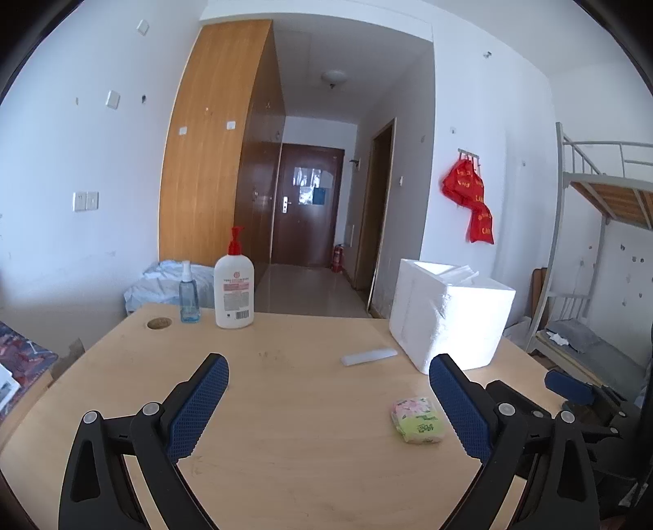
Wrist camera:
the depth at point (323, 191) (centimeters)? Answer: About 388.8 centimeters
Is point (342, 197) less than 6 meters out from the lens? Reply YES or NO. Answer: YES
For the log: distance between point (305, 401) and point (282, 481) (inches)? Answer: About 5.0 inches
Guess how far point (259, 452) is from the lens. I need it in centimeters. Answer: About 21.5 centimeters
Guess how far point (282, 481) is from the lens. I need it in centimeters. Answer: About 18.4 centimeters
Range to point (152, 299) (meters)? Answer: About 1.105 meters
